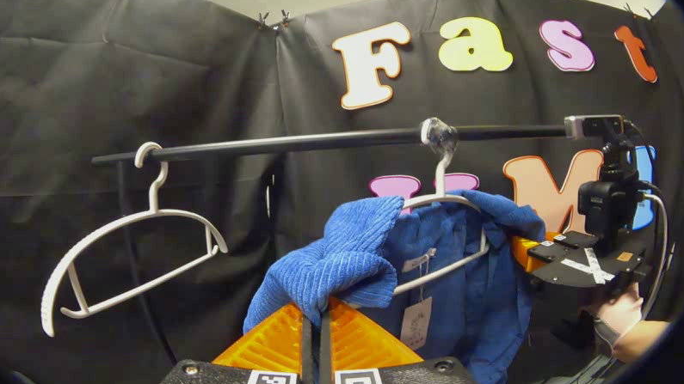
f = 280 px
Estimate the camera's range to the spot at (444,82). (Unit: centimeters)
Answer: 70.7 cm.
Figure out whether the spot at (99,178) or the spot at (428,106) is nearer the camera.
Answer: The spot at (99,178).
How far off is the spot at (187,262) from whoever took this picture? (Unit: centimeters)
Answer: 60.9 cm.
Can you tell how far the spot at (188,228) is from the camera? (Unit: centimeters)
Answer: 62.8 cm.
